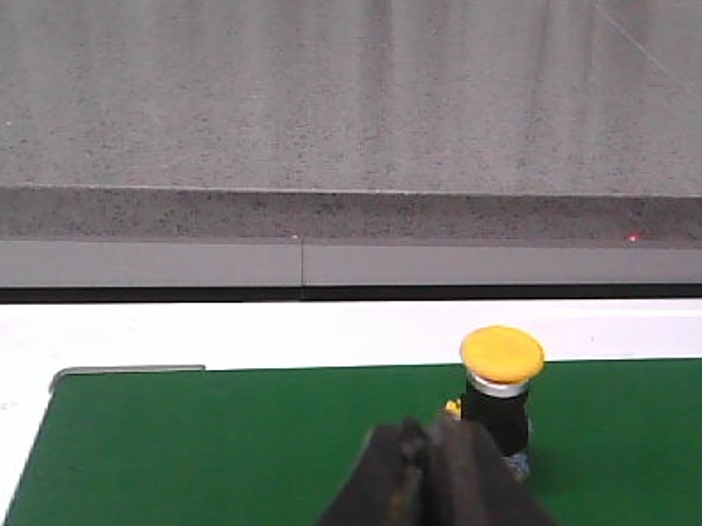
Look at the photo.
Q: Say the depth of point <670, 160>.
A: Approximately 27.4 in.
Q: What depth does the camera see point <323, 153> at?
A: Approximately 26.8 in.
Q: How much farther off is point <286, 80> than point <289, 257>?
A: Approximately 6.6 in.
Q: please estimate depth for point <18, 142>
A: Approximately 26.6 in.
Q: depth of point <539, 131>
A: Approximately 29.2 in.
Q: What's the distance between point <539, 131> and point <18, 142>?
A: Approximately 16.3 in.
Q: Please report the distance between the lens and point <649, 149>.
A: Approximately 28.1 in.
